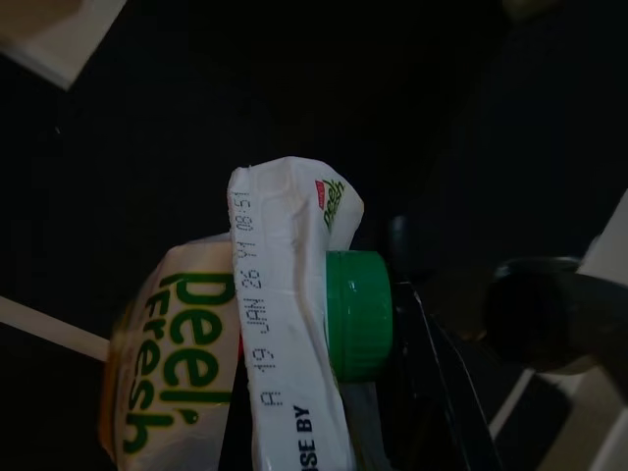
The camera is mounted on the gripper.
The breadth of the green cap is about 1.2 cm.
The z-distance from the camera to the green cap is 7.6 cm.
